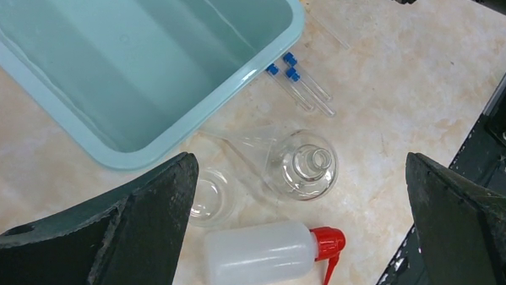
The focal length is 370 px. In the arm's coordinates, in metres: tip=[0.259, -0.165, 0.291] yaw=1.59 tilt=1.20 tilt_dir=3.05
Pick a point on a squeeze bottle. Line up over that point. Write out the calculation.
Squeeze bottle: pixel (260, 254)
Going straight down, the gripper lands at: (228, 208)
Error right in the picture ≈ 0.028 m
Error up in the picture ≈ -0.047 m
Picture right, in the arm's axes = (cos(yaw), sin(yaw)) = (cos(1.59), sin(1.59)) = (-0.019, 1.000)
Picture up, in the arm's axes = (-sin(yaw), cos(yaw)) = (-1.000, -0.019)
Move = error right × picture right + error up × picture up = 0.028 × (-0.019, 1.000) + (-0.047) × (-1.000, -0.019) = (0.046, 0.029) m
Target = tip + move = (0.259, -0.165) + (0.046, 0.029) = (0.305, -0.136) m
Distance to move = √(0.046² + 0.029²) = 0.054 m
Lined up already (within 0.02 m)? 0.054 ≥ 0.02, so no
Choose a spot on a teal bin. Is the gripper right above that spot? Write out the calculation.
Teal bin: pixel (126, 7)
Going straight down, the gripper lands at: (228, 208)
Error right in the picture ≈ -0.134 m
Error up in the picture ≈ 0.223 m
Picture right, in the arm's axes = (cos(yaw), sin(yaw)) = (cos(1.59), sin(1.59)) = (-0.019, 1.000)
Picture up, in the arm's axes = (-sin(yaw), cos(yaw)) = (-1.000, -0.019)
Move = error right × picture right + error up × picture up = -0.134 × (-0.019, 1.000) + 0.223 × (-1.000, -0.019) = (-0.220, -0.138) m
Target = tip + move = (0.259, -0.165) + (-0.220, -0.138) = (0.039, -0.303) m
Distance to move = √((-0.220)² + (-0.138)²) = 0.260 m
Lined up (within 0.02 m)? 0.260 ≥ 0.02, so no
